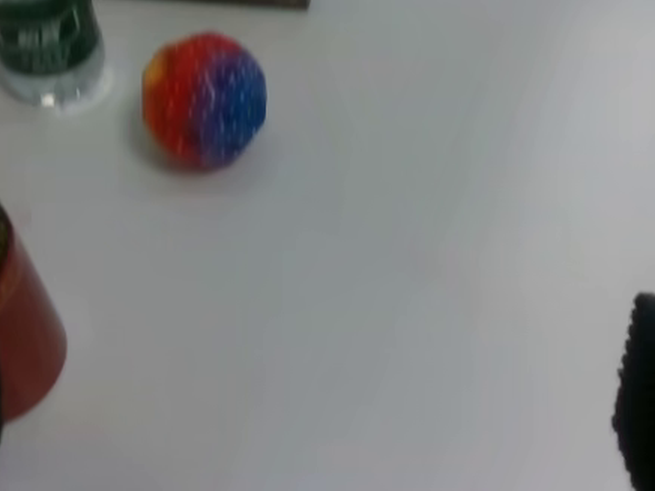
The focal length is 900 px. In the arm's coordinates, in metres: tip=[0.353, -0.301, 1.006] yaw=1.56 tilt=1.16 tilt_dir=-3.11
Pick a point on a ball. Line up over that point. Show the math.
Ball: pixel (205, 101)
Going straight down, the gripper lands: below the picture
Gap right in the picture ≈ -0.069 m
Gap up in the picture ≈ 0.265 m
Picture right, in the arm's axes = (cos(yaw), sin(yaw)) = (cos(1.56), sin(1.56)) = (0.011, 1.000)
Picture up, in the arm's axes = (-sin(yaw), cos(yaw)) = (-1.000, 0.011)
Move = gap right * picture right + gap up * picture up = -0.069 * (0.011, 1.000) + 0.265 * (-1.000, 0.011) = (-0.266, -0.066) m
Target = tip + move = (0.353, -0.301) + (-0.266, -0.066) = (0.087, -0.367) m
Distance to move = sqrt((-0.266)^2 + (-0.066)^2) = 0.274 m
Lined up before moving (within 0.02 m)? 0.274 >= 0.02, so no
